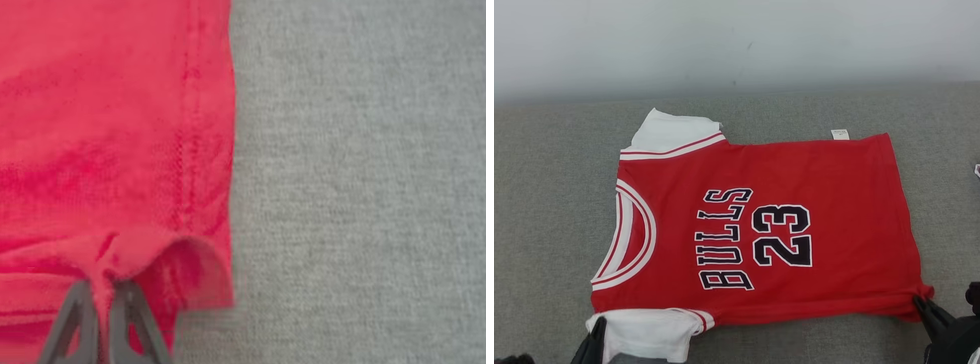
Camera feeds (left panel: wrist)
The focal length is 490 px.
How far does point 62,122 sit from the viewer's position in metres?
0.168

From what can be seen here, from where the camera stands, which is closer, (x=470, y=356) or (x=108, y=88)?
(x=470, y=356)

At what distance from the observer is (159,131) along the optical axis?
16.9 centimetres

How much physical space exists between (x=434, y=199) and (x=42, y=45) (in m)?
0.147

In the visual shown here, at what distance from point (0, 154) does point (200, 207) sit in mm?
71

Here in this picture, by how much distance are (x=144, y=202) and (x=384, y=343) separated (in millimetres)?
84

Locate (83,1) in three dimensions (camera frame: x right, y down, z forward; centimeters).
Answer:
(-6.3, -7.2, 19.9)

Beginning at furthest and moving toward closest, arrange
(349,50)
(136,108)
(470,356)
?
(349,50) > (136,108) > (470,356)

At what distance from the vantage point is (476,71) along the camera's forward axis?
0.200 meters

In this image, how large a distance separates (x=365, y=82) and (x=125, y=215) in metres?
0.096

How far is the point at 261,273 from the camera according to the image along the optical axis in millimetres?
154

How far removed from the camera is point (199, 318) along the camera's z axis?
0.472 feet

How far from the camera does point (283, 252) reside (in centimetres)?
15.8

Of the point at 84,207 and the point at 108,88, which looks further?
the point at 108,88

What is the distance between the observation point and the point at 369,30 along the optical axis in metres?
0.205

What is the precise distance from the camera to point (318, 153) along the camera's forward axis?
0.576 feet

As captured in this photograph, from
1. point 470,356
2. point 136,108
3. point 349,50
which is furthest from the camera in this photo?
point 349,50

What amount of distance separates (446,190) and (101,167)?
11.1 centimetres

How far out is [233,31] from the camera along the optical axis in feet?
0.650

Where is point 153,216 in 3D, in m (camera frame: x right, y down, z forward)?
(-0.028, 0.010, 0.154)

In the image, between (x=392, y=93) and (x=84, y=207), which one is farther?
(x=392, y=93)

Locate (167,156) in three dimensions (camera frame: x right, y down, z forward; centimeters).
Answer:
(-2.5, -0.9, 16.5)

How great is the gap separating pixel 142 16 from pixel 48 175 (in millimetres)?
75
